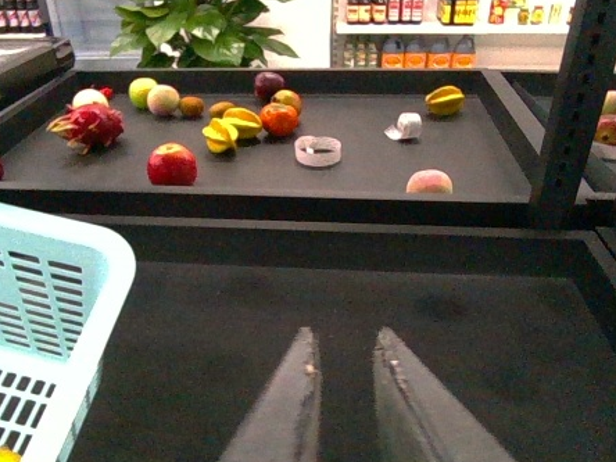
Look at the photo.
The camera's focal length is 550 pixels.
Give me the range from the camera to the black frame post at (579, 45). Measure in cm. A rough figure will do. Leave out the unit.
69
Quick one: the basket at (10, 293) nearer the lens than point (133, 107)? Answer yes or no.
Yes.
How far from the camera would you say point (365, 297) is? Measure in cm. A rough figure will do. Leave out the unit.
79
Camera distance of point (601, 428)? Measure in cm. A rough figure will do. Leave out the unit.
61
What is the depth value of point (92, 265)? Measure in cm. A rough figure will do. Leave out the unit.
41
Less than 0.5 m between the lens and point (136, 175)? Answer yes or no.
No.
